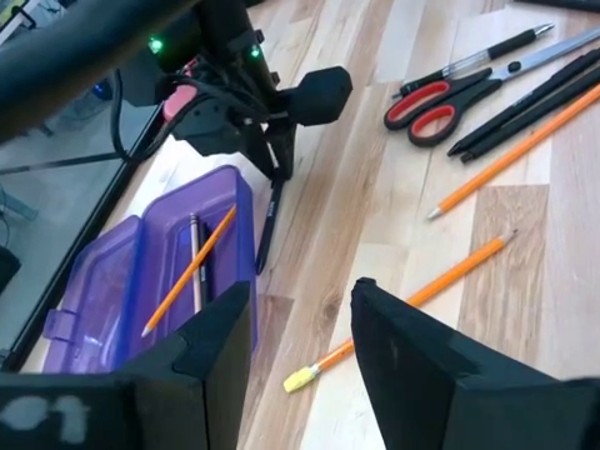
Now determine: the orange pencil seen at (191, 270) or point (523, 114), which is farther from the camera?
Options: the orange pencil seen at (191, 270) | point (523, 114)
the orange pencil seen at (191, 270)

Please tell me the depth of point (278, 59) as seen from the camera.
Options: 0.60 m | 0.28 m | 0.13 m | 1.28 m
0.60 m

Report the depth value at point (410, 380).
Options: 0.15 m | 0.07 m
0.07 m

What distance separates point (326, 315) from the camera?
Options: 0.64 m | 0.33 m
0.33 m

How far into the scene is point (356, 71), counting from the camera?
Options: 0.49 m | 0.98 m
0.49 m

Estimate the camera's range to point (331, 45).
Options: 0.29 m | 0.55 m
0.55 m

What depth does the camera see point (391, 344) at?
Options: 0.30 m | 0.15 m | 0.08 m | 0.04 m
0.08 m

